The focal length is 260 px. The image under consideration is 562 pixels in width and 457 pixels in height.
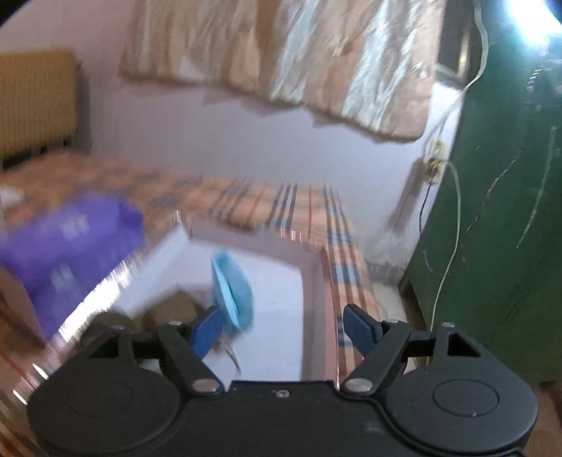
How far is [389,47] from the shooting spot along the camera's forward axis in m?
0.673

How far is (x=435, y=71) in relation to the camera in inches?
27.20

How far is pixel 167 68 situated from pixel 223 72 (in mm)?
239

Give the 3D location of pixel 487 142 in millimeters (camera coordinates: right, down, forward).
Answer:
(616, -310, 558)

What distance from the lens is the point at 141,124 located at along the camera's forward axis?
0.950m

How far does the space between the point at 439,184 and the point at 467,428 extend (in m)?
1.064

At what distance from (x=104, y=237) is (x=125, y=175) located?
327 millimetres

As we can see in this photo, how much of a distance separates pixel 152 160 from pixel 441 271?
1.238 m

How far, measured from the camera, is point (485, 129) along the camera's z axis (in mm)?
566

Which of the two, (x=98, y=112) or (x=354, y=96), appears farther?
(x=98, y=112)

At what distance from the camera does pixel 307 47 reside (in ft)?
2.386

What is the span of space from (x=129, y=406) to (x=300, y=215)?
1.290 ft

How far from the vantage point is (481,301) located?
50.1cm

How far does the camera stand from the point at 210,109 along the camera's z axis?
35.24 inches

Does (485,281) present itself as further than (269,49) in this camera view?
No

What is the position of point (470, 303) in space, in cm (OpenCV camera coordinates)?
(49.5, 15.2, 54.7)

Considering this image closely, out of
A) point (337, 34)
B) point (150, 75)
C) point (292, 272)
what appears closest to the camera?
point (292, 272)

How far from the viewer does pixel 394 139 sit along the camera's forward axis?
2.793 feet

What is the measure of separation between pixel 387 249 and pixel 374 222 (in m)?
0.138

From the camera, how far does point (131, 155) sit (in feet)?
3.345

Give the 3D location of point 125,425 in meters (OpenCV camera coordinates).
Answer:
(-0.033, 0.038, 0.037)

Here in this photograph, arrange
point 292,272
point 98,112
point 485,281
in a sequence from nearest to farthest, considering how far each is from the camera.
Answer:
point 292,272
point 485,281
point 98,112

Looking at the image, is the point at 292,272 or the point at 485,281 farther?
the point at 485,281
